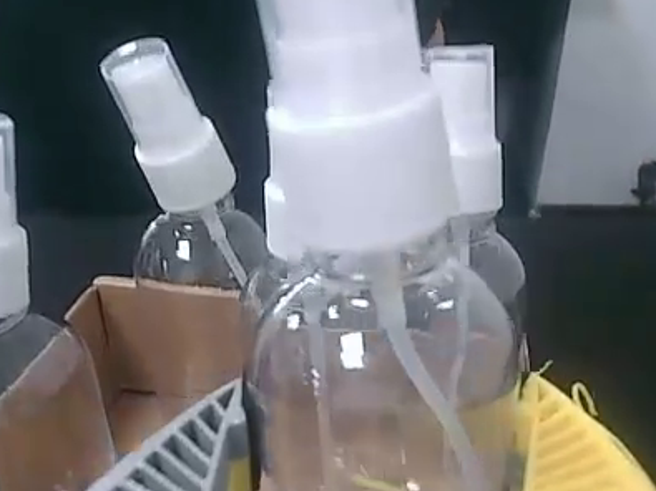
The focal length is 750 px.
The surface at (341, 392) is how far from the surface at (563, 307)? About 303 millimeters.
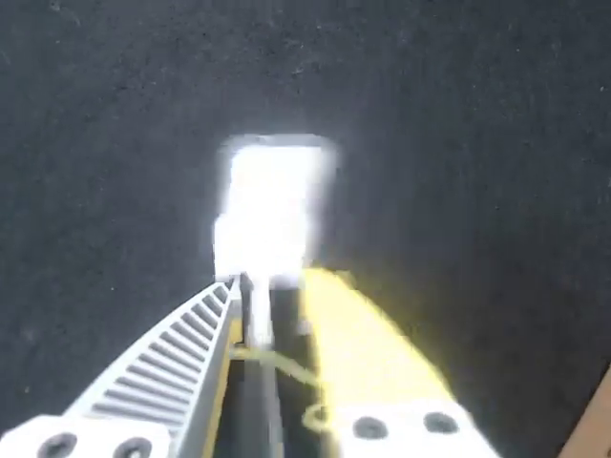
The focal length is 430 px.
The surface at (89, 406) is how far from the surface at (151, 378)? About 12 millimeters.
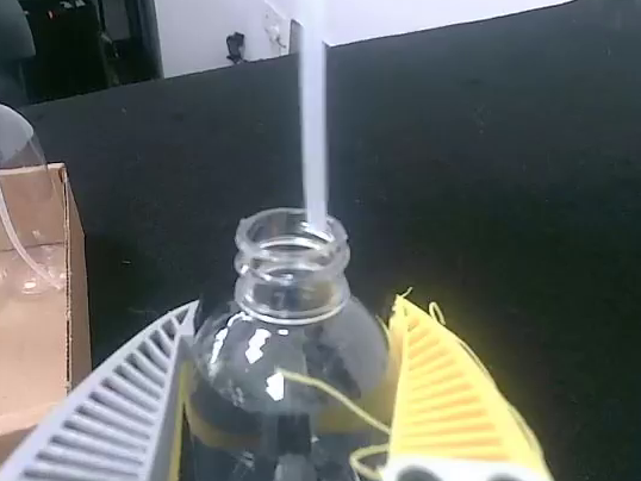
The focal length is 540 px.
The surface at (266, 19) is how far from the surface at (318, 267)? About 1521 millimeters.
